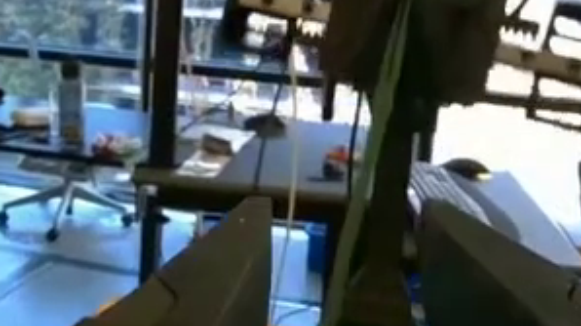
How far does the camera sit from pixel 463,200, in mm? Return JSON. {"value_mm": 1247}
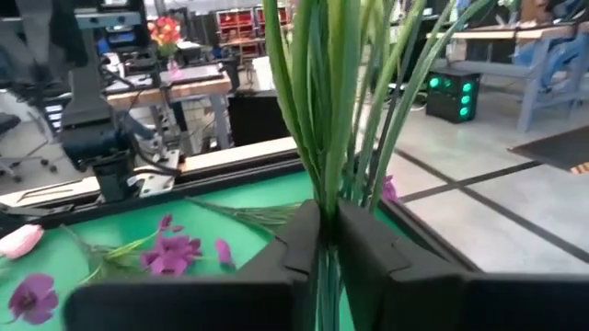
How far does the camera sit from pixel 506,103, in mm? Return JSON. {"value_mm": 3219}
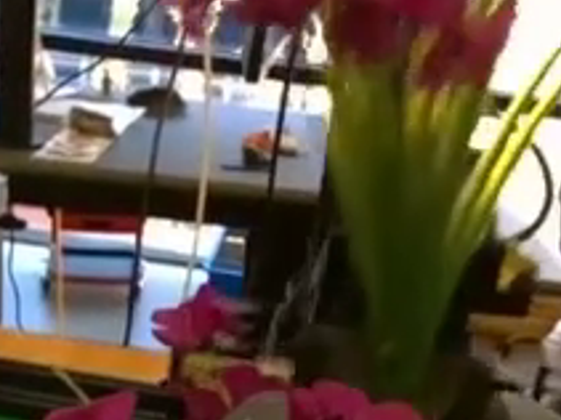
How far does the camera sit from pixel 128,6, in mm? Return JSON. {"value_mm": 3286}
